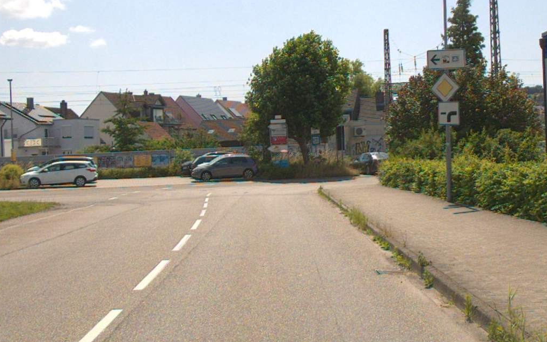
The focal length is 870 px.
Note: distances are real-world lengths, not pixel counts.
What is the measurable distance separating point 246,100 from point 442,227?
42941 millimetres

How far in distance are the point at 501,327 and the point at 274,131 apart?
4886 centimetres

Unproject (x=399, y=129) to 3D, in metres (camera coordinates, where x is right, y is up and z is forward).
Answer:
(5.58, 1.77, 38.18)

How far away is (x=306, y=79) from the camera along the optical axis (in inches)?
2150

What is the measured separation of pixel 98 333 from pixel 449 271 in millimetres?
4397

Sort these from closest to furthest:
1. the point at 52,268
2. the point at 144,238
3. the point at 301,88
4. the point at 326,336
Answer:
the point at 326,336, the point at 52,268, the point at 144,238, the point at 301,88

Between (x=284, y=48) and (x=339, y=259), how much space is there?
4401cm

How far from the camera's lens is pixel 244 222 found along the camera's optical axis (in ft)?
67.4

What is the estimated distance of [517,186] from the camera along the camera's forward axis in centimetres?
1709

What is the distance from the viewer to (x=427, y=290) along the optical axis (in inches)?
390

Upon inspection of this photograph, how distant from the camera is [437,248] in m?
12.8

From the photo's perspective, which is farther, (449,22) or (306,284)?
(449,22)

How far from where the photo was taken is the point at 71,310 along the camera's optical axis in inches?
366

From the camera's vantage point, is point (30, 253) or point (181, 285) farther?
point (30, 253)

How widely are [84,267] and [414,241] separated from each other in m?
5.20

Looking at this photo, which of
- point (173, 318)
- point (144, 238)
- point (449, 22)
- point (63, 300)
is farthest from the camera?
point (449, 22)

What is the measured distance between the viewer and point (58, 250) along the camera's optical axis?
1653 cm

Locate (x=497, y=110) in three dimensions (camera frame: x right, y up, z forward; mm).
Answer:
(9503, 2423, 36554)

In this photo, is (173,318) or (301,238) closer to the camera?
(173,318)

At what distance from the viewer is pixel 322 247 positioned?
14775 millimetres

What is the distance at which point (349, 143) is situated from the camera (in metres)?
63.7

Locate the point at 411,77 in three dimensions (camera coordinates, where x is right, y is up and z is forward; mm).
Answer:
(6156, 3999, 38468)

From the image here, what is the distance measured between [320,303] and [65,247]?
9.27 m
